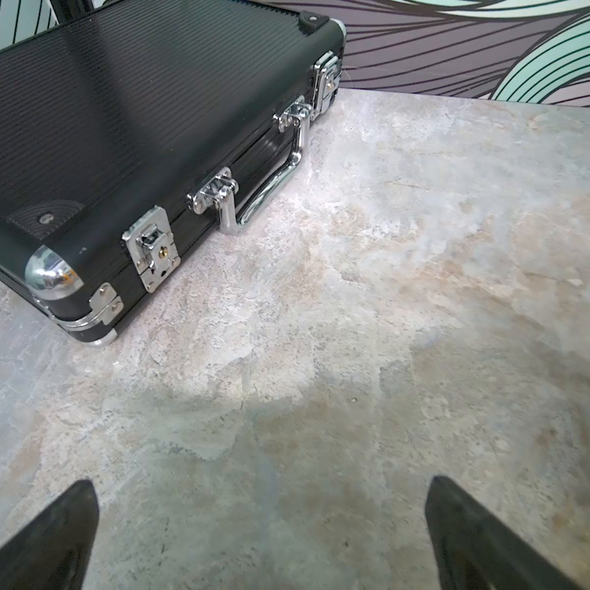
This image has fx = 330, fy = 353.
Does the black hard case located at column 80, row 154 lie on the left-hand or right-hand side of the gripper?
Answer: Left
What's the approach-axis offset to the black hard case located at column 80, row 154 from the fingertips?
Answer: ~12.7 cm
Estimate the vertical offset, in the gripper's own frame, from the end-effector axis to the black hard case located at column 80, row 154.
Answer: Up by 7.4 cm
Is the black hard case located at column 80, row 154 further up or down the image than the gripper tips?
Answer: Up
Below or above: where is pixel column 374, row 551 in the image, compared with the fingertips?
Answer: Below
